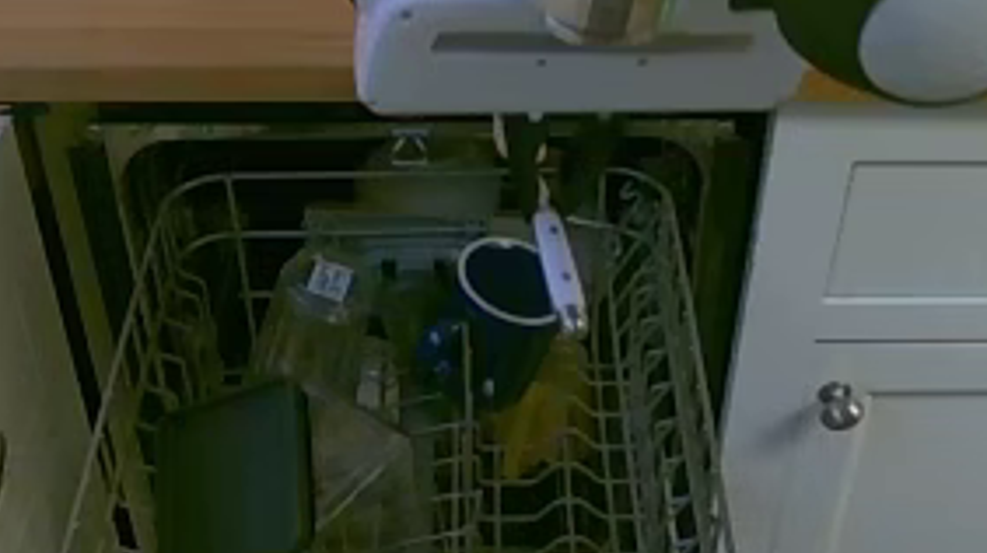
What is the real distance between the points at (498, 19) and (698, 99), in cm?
11.1
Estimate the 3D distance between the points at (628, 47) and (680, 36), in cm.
2.3
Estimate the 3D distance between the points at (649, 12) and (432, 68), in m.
0.102
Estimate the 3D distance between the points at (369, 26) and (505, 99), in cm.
7.4
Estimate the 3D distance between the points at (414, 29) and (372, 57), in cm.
2.4
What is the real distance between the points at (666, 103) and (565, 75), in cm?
5.4
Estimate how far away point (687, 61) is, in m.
0.610
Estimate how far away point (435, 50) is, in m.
0.590
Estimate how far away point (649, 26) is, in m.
0.556
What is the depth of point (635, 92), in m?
0.624
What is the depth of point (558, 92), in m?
0.619
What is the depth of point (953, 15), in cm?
42.3
